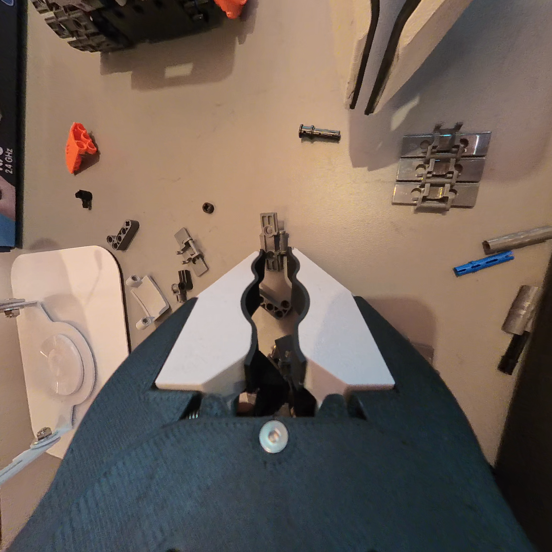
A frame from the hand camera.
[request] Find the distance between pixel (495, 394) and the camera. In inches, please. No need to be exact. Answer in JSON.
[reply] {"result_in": 5}
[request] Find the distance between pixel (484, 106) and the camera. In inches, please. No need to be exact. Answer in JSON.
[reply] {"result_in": 5}
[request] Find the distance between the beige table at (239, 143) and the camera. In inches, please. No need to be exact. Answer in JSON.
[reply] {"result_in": 6}
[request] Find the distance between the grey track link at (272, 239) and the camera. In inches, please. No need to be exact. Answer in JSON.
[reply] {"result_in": 6}
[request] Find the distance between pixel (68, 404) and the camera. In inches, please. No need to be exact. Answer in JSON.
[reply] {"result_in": 9}
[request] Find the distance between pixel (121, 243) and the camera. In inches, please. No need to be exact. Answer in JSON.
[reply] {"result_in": 8}
